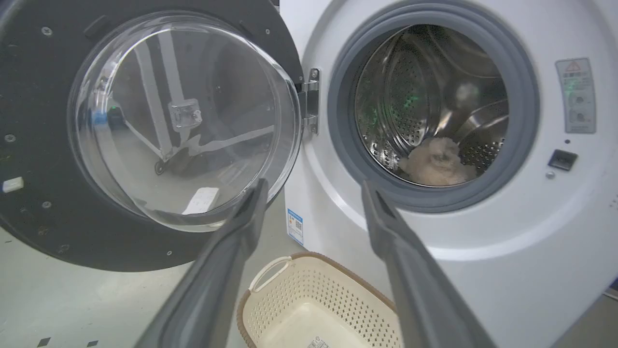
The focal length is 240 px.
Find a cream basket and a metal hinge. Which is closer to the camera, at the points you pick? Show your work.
Cream basket: at (314, 308), depth ≈ 59.8 cm
Metal hinge: at (310, 90), depth ≈ 50.6 cm
Comparison: 50.6 < 59.8
Answer: metal hinge
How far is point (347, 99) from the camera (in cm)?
49.8
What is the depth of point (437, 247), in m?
0.422
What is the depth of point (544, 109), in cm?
26.7
